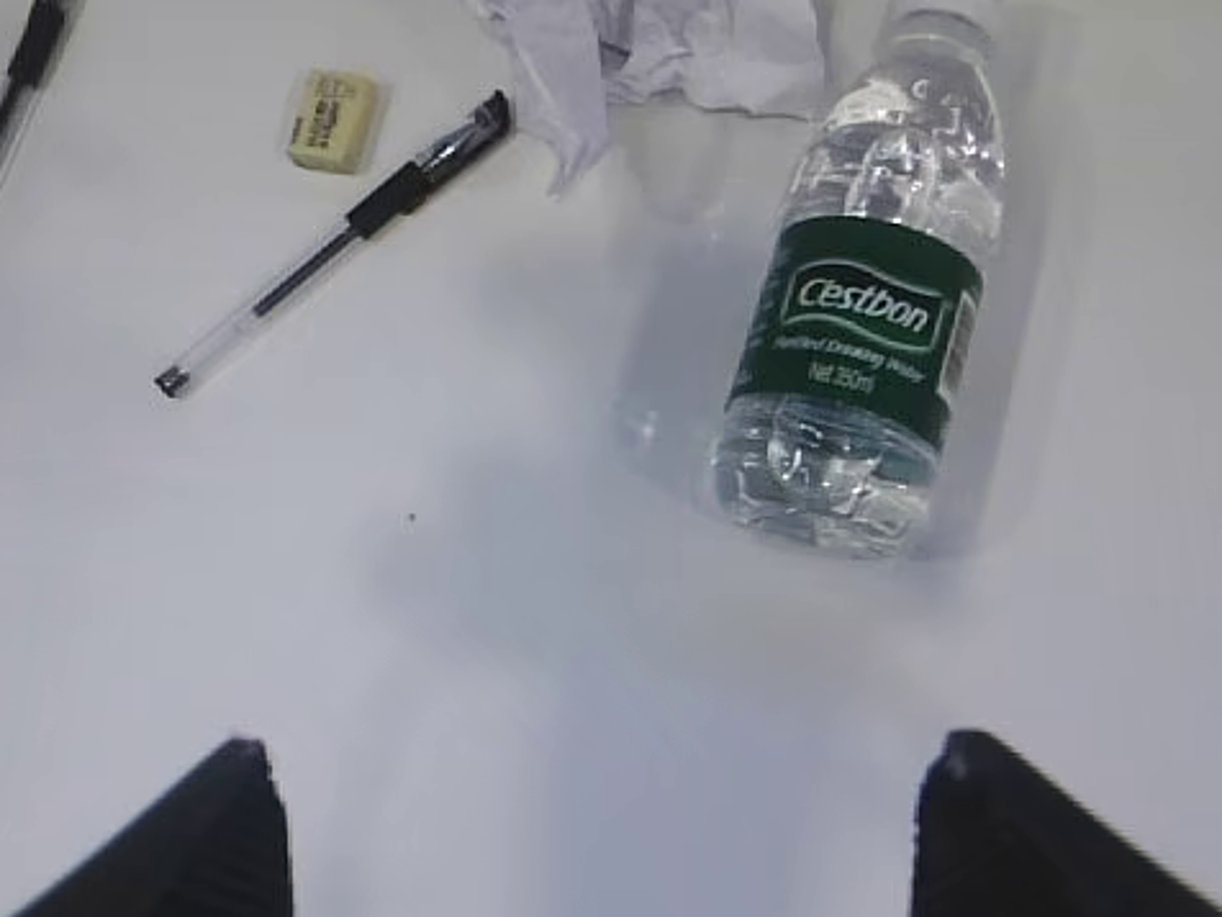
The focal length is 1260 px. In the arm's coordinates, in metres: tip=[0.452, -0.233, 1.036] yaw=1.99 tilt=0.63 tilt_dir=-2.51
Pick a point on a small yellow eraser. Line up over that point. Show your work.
Small yellow eraser: at (329, 119)
Spot straight below the gripper: (708, 754)
Error right in the picture ≈ -0.122 m
Error up in the picture ≈ 0.211 m
Picture right, in the arm's axes = (cos(yaw), sin(yaw)) = (cos(1.99), sin(1.99)) = (-0.407, 0.913)
Picture up, in the arm's axes = (-sin(yaw), cos(yaw)) = (-0.913, -0.407)
Move = error right × picture right + error up × picture up = -0.122 × (-0.407, 0.913) + 0.211 × (-0.913, -0.407) = (-0.143, -0.197) m
Target = tip + move = (0.452, -0.233) + (-0.143, -0.197) = (0.309, -0.430) m
Distance to move = √((-0.143)² + (-0.197)²) = 0.243 m
Lined up already (within 0.02 m)? 0.243 ≥ 0.02, so no
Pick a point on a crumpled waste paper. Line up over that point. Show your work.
Crumpled waste paper: at (640, 26)
Spot straight below the gripper: (708, 754)
Error right in the picture ≈ -0.016 m
Error up in the picture ≈ 0.238 m
Picture right, in the arm's axes = (cos(yaw), sin(yaw)) = (cos(1.99), sin(1.99)) = (-0.407, 0.913)
Picture up, in the arm's axes = (-sin(yaw), cos(yaw)) = (-0.913, -0.407)
Move = error right × picture right + error up × picture up = -0.016 × (-0.407, 0.913) + 0.238 × (-0.913, -0.407) = (-0.211, -0.111) m
Target = tip + move = (0.452, -0.233) + (-0.211, -0.111) = (0.241, -0.344) m
Distance to move = √((-0.211)² + (-0.111)²) = 0.238 m
Lined up already (within 0.02 m)? 0.238 ≥ 0.02, so no
